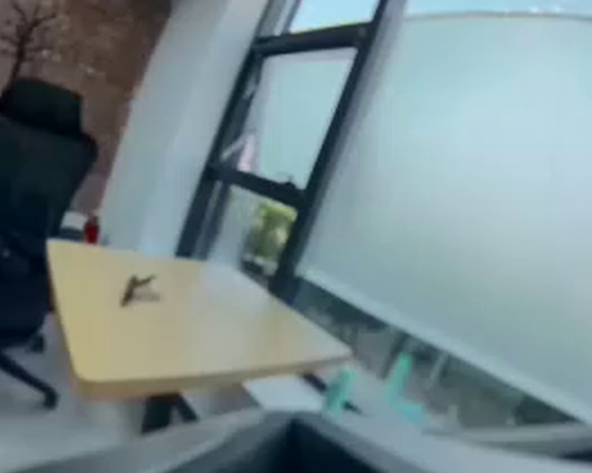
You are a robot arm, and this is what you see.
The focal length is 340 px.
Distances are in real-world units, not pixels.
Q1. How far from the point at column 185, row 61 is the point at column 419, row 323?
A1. That's roughly 2.108 m.

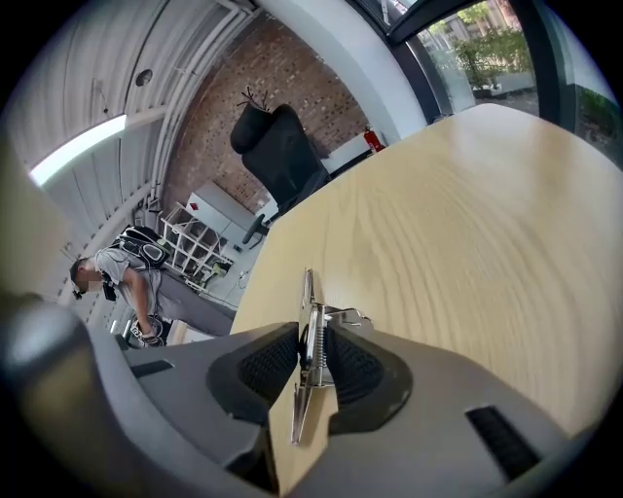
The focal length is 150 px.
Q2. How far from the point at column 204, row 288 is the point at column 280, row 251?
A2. That's roughly 4.749 m.

